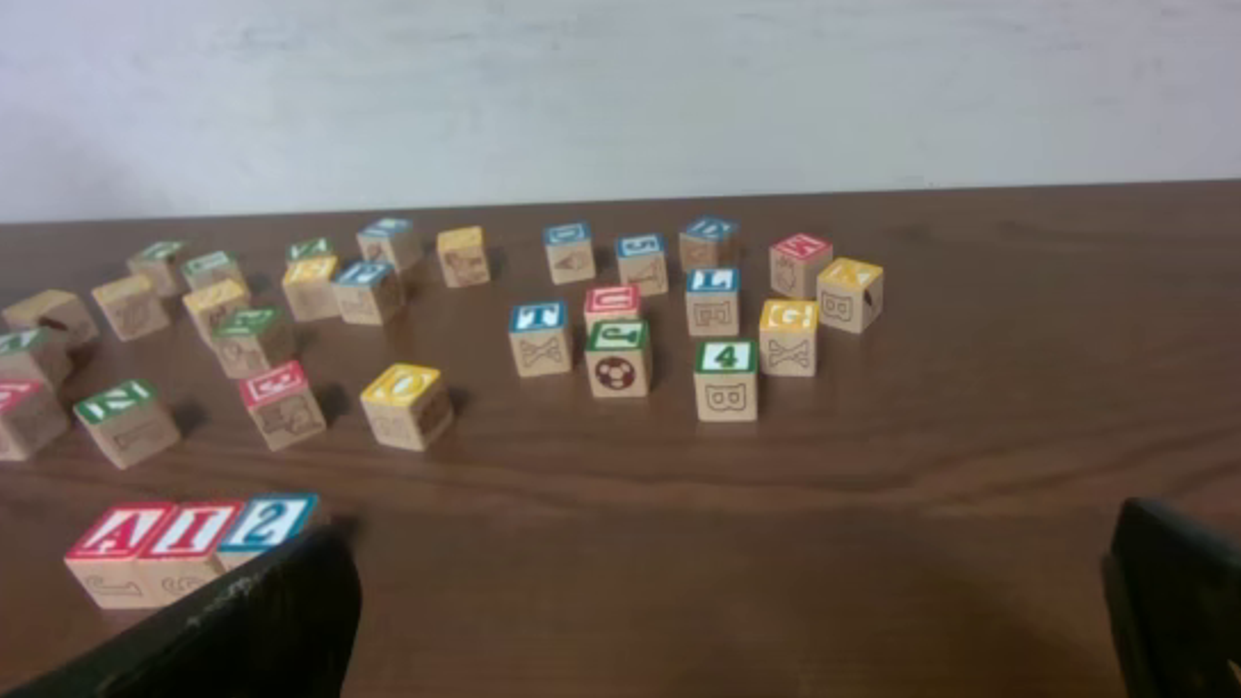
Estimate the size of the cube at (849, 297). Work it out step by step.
True size ≈ 4.0 cm
Opposite edges: (847, 329), (852, 261)
Size in the image = sqrt((852 - 847)^2 + (329 - 261)^2) = 68 px
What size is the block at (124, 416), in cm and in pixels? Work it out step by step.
True size ≈ 3.7 cm
Opposite edges: (112, 392), (144, 457)
Size in the image = sqrt((144 - 112)^2 + (457 - 392)^2) = 72 px
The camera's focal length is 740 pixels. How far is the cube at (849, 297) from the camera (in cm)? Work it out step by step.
Depth = focal length * true size / size in the image = 740 * 4.0 / 68 = 43.5 cm
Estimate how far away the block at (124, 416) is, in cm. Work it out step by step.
Depth = focal length * true size / size in the image = 740 * 3.7 / 72 = 38.0 cm
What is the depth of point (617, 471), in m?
0.351
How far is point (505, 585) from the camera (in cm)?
29.9
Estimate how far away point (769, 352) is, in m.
0.400
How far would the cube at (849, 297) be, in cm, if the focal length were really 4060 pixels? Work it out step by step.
Depth = focal length * true size / size in the image = 4060 * 4.0 / 68 = 238.8 cm
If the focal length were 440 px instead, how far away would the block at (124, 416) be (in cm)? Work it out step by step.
Depth = focal length * true size / size in the image = 440 * 3.7 / 72 = 22.6 cm
